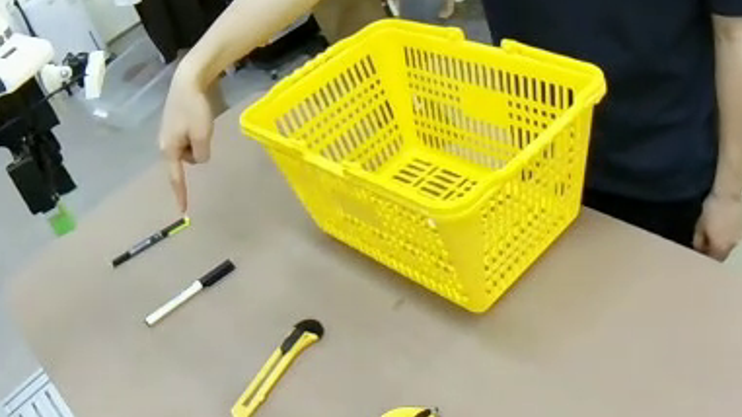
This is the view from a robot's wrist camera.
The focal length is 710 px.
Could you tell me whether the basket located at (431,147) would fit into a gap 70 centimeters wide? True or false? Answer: true
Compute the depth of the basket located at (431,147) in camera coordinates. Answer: 954 millimeters
